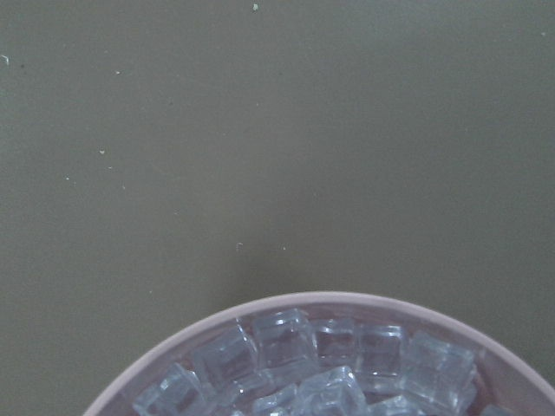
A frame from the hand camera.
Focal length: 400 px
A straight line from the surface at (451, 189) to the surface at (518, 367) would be 0.101 m long.
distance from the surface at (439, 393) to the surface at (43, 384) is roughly 0.203 m
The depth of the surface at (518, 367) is 0.213 m.
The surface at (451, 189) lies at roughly 0.233 m from the camera.
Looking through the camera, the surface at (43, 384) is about 0.220 m away.
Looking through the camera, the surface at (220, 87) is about 0.238 m away.
